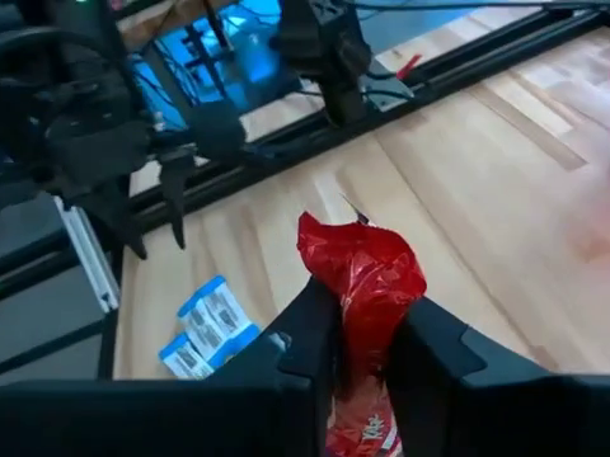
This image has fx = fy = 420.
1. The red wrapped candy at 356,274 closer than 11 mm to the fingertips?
no
